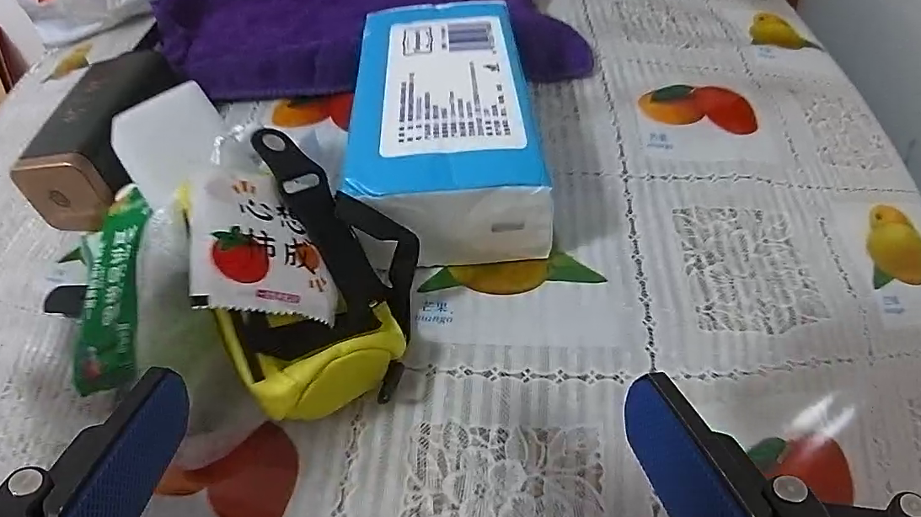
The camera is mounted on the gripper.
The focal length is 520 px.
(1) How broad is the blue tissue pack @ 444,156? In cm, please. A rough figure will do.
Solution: 9
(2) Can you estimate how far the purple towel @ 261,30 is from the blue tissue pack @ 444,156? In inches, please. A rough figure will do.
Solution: 12
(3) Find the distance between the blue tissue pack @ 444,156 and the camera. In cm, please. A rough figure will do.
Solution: 22
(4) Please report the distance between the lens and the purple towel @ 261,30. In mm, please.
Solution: 436
